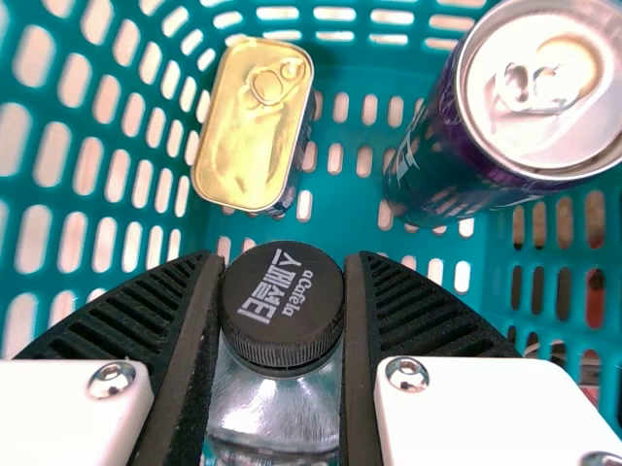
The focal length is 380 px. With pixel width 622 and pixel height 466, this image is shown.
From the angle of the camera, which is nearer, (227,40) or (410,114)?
(227,40)

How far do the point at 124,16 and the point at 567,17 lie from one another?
0.178 meters

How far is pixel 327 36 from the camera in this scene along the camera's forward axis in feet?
0.788

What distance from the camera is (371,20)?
0.224 meters

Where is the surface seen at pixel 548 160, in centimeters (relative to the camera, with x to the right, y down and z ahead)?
(6.6, -1.9, 10.4)

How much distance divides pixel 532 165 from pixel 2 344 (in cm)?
18.5

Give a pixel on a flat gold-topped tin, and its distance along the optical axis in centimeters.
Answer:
(254, 122), 22.0 centimeters

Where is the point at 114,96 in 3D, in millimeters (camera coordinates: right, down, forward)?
(-91, -61, 175)

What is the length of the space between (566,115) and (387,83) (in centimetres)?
17.5

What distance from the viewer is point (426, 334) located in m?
0.086

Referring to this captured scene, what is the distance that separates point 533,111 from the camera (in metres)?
0.104

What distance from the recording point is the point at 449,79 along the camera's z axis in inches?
4.31

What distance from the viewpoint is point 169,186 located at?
0.729ft

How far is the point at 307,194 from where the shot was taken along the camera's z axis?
26.3 cm

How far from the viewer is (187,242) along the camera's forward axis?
0.244 m

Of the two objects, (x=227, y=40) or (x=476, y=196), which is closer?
(x=476, y=196)

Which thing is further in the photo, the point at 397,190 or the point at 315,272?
the point at 397,190

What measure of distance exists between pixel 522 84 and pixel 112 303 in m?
0.125
